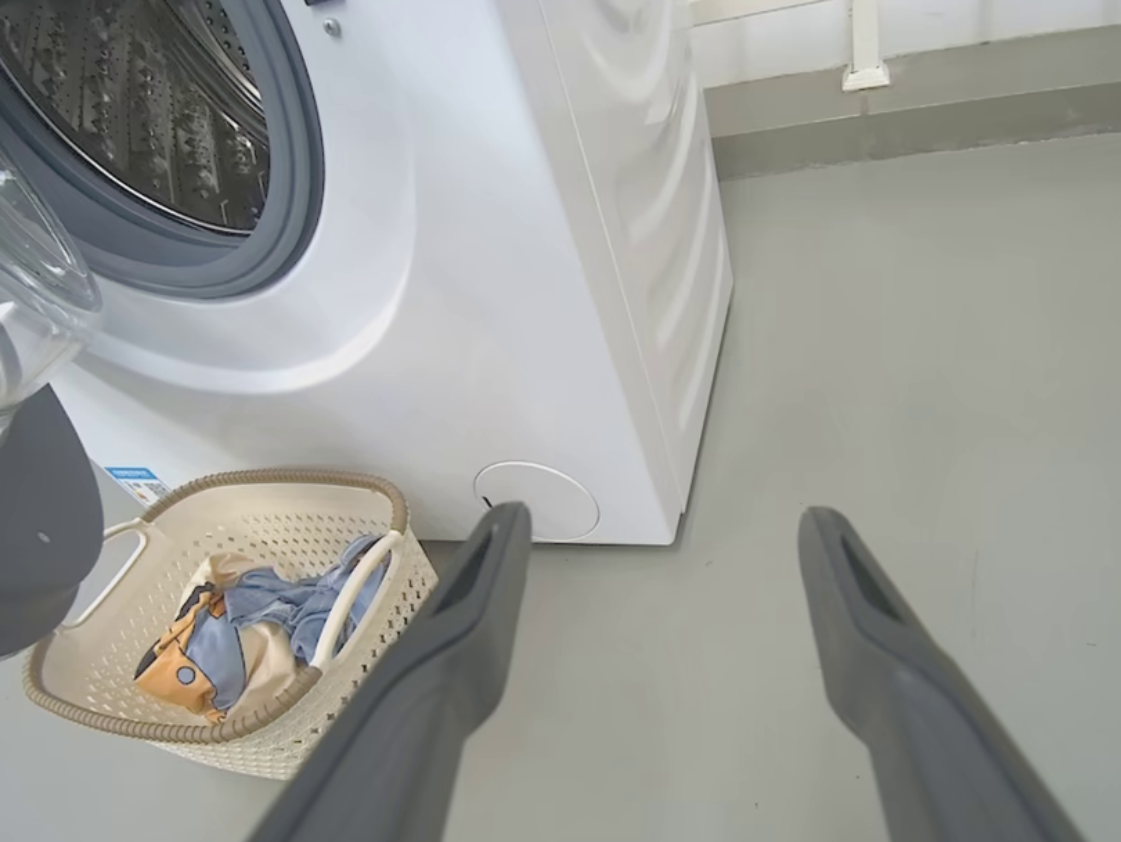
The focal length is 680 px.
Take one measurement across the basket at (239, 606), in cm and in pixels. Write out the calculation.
Real span: about 22.4 cm
Edge pixels: (155, 743), (324, 471)
Apparent span = sqrt((324 - 155)^2 + (743 - 471)^2) = 320 px
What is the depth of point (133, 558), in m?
0.558
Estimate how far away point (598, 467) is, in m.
0.497
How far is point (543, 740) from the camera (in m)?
0.476
